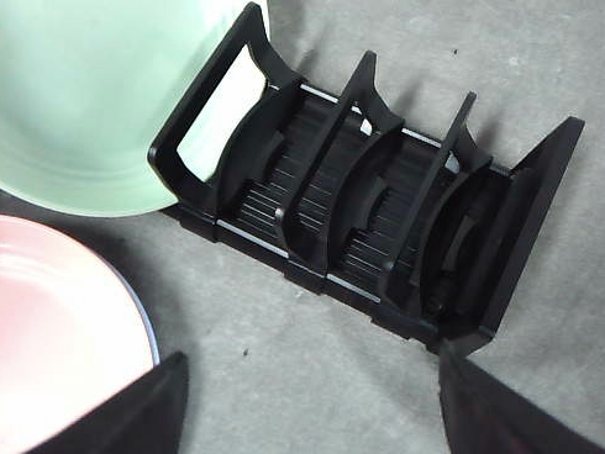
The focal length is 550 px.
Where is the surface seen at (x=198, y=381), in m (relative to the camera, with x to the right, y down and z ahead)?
(-0.057, 0.085, 0.305)

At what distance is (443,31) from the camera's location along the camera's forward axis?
0.381 metres

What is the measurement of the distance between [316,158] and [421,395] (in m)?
0.140

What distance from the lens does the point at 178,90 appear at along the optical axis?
12.65 inches

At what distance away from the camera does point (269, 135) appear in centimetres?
33.6

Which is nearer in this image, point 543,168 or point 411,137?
point 543,168

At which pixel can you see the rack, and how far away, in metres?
(363, 205), 0.320 metres

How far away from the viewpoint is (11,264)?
12.58 inches

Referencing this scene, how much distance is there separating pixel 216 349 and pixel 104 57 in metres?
0.168

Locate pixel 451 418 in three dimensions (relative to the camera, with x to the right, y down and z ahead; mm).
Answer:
(29, 38, 109)

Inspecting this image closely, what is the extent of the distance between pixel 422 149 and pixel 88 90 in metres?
0.191

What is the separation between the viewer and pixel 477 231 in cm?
31.1

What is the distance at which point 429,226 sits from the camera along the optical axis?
29.9cm

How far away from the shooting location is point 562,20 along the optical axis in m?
0.381

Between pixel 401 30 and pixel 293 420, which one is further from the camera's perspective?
pixel 401 30

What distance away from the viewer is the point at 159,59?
31.5cm

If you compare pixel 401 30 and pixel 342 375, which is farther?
pixel 401 30

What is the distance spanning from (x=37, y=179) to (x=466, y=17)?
291 mm
